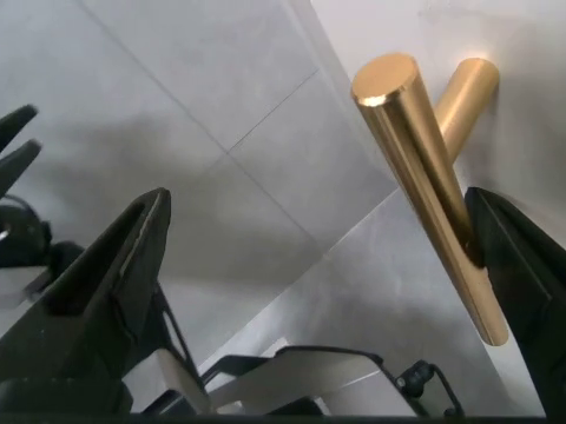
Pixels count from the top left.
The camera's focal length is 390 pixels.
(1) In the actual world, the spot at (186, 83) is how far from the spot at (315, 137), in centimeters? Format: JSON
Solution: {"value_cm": 26.3}
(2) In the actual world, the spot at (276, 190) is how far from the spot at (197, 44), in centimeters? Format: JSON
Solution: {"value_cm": 31.7}
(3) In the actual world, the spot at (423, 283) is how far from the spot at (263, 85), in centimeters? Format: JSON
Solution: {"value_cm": 49.8}
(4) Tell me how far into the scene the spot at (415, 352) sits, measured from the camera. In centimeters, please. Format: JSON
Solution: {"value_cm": 73.7}
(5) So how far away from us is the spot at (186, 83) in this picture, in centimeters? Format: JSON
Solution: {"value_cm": 60.5}
